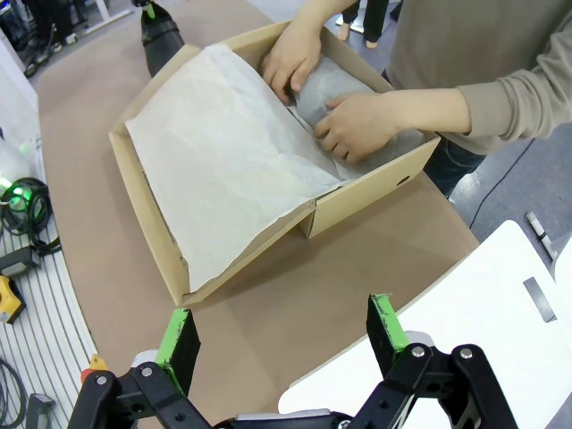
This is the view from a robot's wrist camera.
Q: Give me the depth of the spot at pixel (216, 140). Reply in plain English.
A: Relative to the camera, the spot at pixel (216, 140) sits at a depth of 0.415m.
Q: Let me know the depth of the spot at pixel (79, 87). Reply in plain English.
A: In camera coordinates, the spot at pixel (79, 87) has a depth of 0.688m.
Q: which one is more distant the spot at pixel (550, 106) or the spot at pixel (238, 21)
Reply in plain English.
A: Out of the spot at pixel (550, 106) and the spot at pixel (238, 21), the one further from the camera is the spot at pixel (238, 21).
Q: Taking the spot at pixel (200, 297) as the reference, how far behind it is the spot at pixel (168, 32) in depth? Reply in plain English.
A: How much farther the spot at pixel (168, 32) is than the spot at pixel (200, 297) from the camera: 0.198m.
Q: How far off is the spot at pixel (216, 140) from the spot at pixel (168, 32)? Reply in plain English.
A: The spot at pixel (216, 140) lies at a distance from the spot at pixel (168, 32) of about 0.422m.
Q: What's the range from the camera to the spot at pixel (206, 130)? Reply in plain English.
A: The distance from the camera to the spot at pixel (206, 130) is 0.422m.
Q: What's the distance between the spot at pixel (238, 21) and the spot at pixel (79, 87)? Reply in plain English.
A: The segment joining the spot at pixel (238, 21) and the spot at pixel (79, 87) has a length of 0.453m.
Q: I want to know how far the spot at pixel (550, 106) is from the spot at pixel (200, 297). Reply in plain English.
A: The straight-line distance between the spot at pixel (550, 106) and the spot at pixel (200, 297) is 0.549m.
